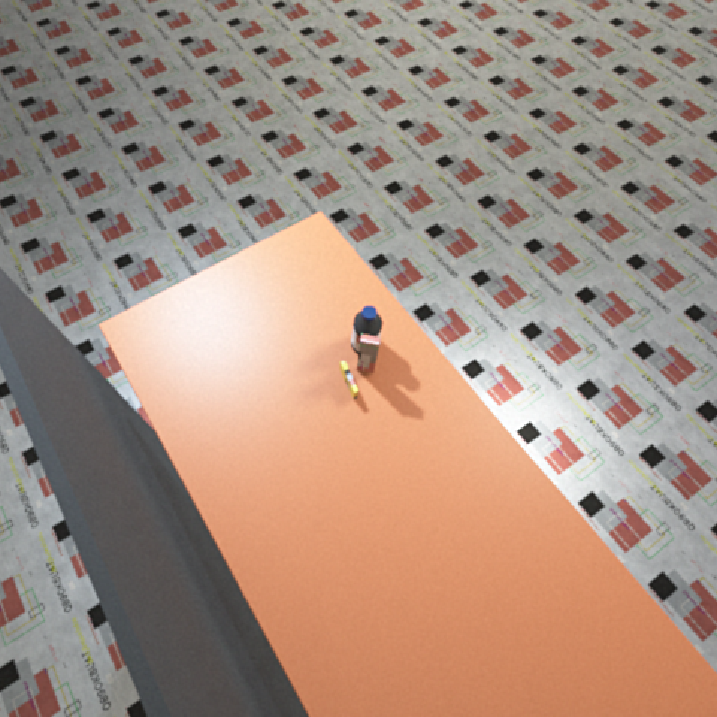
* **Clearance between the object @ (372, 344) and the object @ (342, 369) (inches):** 1
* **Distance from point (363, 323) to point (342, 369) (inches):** 4
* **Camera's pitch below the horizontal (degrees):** 64
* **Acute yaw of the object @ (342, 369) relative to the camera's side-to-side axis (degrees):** 67
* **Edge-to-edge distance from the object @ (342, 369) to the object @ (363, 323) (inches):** 2
